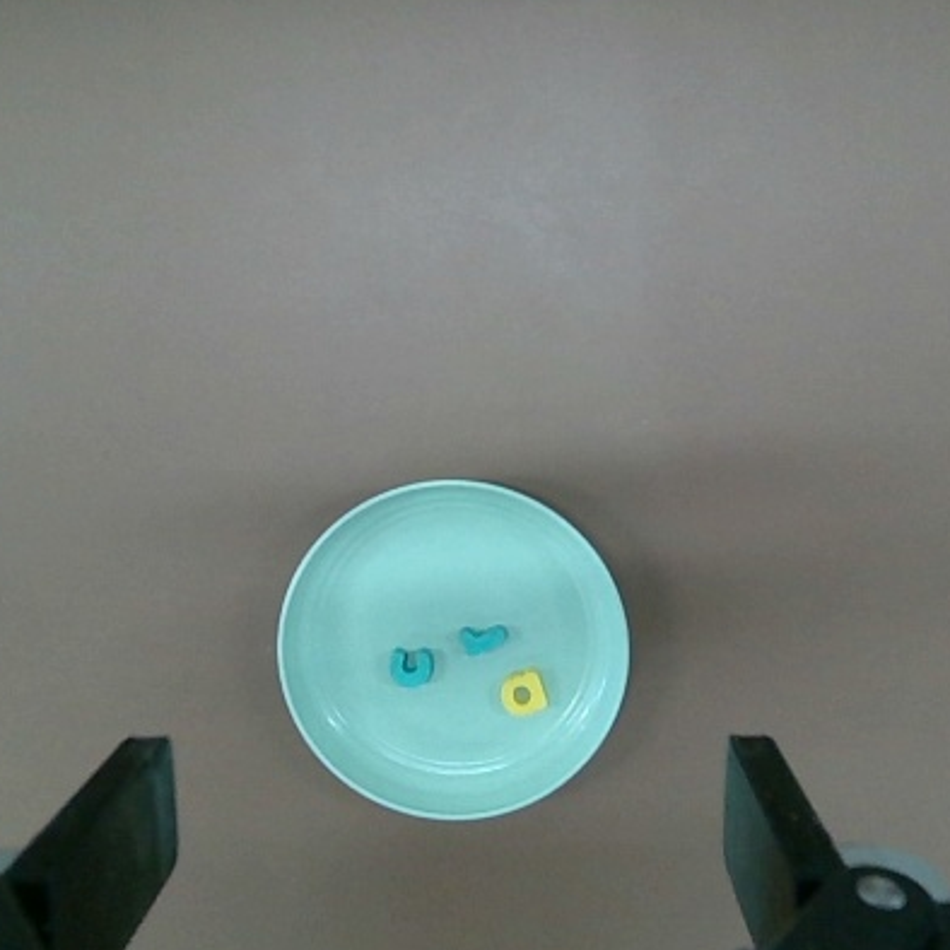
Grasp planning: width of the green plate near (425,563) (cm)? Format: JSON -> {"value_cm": 19.8}
